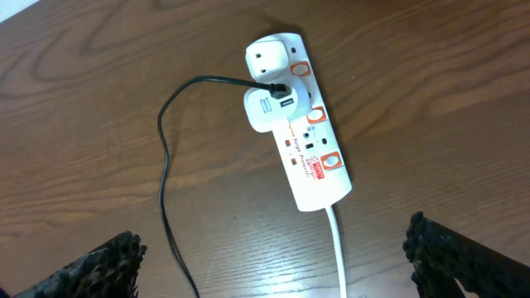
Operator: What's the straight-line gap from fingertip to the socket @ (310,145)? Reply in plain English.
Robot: Measured at the fingertips, my distance to the socket @ (310,145) is 21.6 cm.
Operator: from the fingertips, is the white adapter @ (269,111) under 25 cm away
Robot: Yes.
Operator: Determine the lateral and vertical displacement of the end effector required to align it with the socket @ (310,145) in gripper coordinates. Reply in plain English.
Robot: In the gripper's frame, pointing the fingers straight at the socket @ (310,145) calls for a shift of 5.3 cm right and 5.1 cm down.
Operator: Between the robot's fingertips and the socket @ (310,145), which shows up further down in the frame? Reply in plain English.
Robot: The robot's fingertips are further down in the frame.
